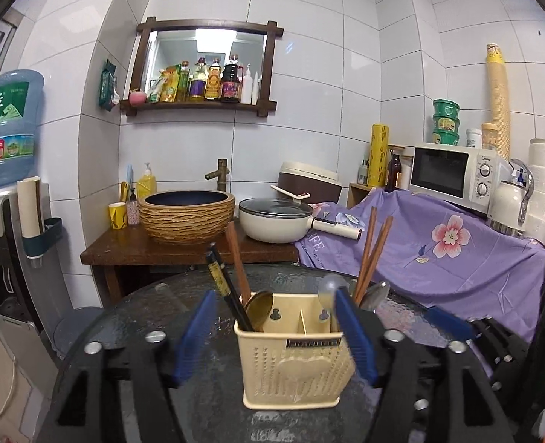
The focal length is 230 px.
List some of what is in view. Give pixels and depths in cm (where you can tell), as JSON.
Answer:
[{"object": "wooden stand", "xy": [133, 251], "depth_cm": 68.3}, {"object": "white pan", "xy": [276, 222], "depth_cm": 77.8}, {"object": "cream plastic utensil caddy", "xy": [291, 372], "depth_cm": 20.9}, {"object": "microwave", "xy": [454, 173], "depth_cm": 72.4}, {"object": "water dispenser", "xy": [2, 210]}, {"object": "purple flowered cloth", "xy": [445, 255], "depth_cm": 64.0}]

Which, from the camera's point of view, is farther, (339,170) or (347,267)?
(339,170)

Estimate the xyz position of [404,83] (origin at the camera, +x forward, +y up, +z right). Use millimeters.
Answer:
(1013, 816, 766)

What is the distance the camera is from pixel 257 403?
237 millimetres

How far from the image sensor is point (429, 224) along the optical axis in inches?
30.07

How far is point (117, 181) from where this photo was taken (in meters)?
0.96

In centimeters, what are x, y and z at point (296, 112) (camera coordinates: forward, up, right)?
(114.0, 58.3, 12.5)

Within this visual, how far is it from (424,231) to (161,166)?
1.22 metres

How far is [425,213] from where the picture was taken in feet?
2.61

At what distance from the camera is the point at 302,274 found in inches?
25.38

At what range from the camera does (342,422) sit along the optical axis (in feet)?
0.69

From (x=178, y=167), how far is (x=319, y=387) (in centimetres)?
108.9

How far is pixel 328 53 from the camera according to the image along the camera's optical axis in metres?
1.07

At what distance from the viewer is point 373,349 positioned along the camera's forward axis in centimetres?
7.6

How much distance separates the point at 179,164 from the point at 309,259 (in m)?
0.77

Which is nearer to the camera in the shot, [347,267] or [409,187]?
[347,267]

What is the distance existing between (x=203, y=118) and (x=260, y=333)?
1083 mm

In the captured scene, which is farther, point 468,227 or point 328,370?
point 468,227
